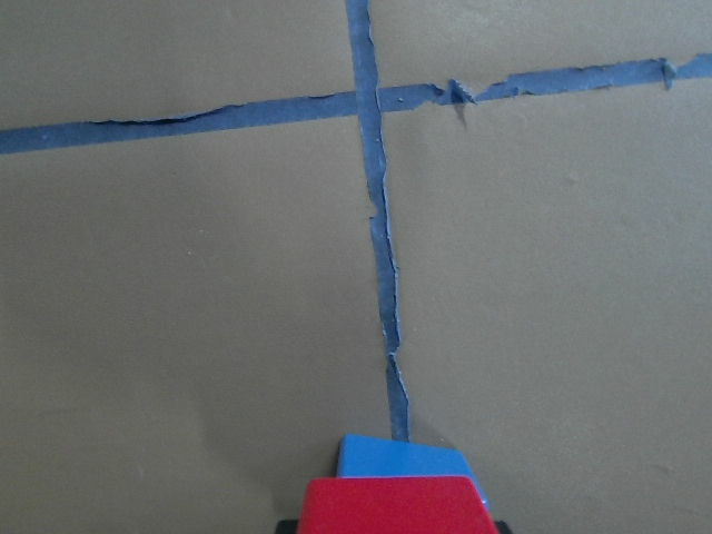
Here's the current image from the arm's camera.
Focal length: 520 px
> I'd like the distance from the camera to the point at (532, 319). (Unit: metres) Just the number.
0.214
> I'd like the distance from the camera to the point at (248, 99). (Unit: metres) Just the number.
0.213
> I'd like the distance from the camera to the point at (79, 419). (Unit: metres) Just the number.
0.213
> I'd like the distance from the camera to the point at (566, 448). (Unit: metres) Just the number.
0.215
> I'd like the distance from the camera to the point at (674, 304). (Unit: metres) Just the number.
0.215
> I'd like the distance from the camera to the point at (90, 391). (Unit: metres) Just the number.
0.213
